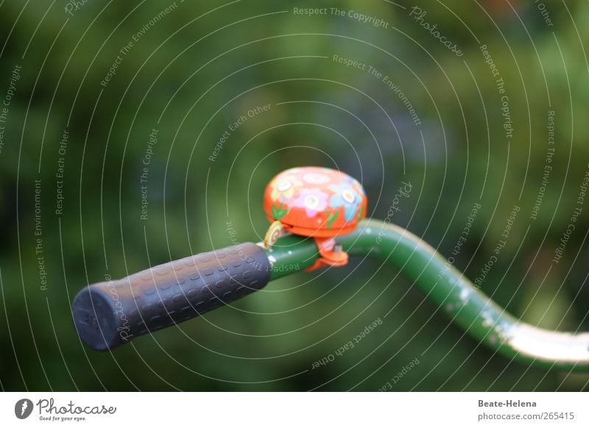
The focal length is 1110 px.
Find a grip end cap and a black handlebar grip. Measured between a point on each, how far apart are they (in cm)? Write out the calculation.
Grip end cap: pixel (96, 318), depth: about 54.8 cm
Black handlebar grip: pixel (166, 294), depth: about 55.5 cm
Difference across the image: about 3.6 cm
Depth difference = 55.5 - 54.8 = 0.7 cm
Straight-line distance = sqrt(difference across the image^2 + depth difference^2) = sqrt(3.6^2 + 0.7^2) = 3.7 cm
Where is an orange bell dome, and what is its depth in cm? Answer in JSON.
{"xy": [315, 201], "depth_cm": 64.4}
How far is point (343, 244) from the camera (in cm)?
67.7
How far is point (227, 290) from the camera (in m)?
0.587
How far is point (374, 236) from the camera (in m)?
0.694
